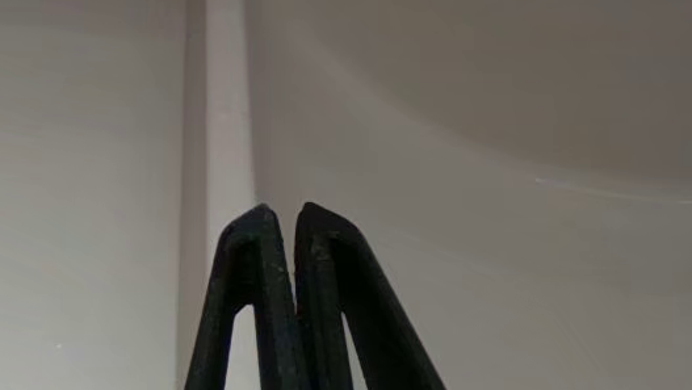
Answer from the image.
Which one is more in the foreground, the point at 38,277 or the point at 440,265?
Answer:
the point at 38,277
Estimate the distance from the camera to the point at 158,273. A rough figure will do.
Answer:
~31 centimeters
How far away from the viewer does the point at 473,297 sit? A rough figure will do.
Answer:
~42 centimeters
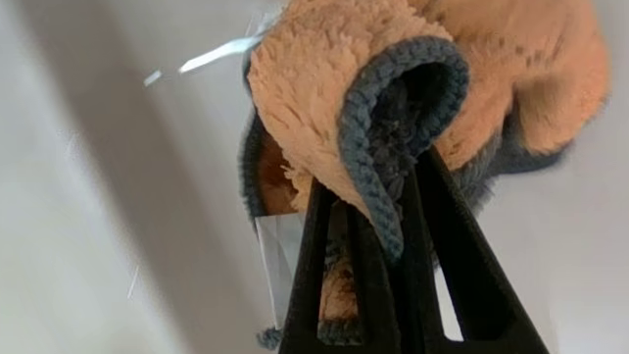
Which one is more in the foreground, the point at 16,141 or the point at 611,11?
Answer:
the point at 611,11
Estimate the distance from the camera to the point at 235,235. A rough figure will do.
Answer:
~27 centimeters
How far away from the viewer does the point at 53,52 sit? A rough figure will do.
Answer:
~23 centimeters
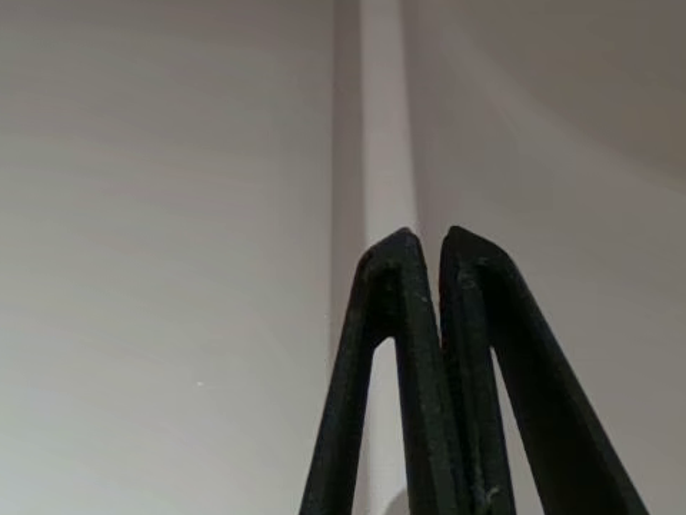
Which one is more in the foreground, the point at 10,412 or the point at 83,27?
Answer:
the point at 10,412
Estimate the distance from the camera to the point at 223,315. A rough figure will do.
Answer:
~32 centimeters
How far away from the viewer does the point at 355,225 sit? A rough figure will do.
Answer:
~29 centimeters
